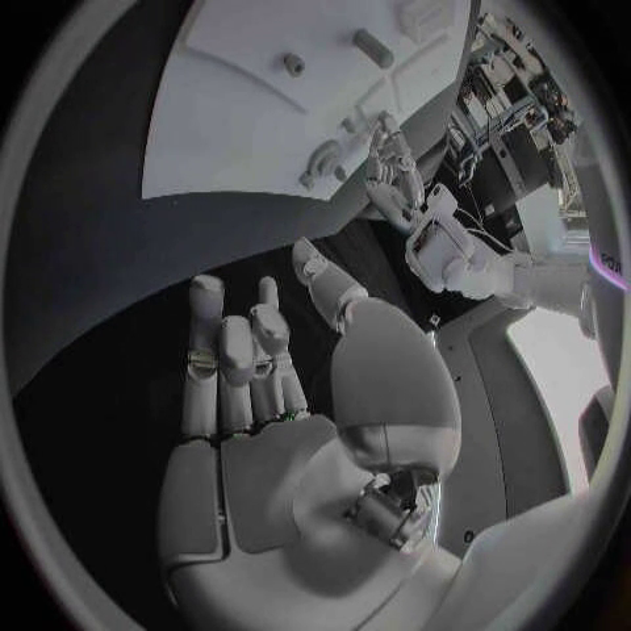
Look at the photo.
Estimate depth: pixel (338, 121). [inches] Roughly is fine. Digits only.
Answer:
7
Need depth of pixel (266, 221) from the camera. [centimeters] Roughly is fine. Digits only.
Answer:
32
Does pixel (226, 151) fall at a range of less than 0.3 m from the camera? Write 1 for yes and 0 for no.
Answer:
1
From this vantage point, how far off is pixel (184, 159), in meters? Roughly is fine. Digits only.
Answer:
0.11
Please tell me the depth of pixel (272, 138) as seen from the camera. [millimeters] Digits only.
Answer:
157
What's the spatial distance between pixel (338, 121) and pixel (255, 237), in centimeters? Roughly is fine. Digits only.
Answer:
24
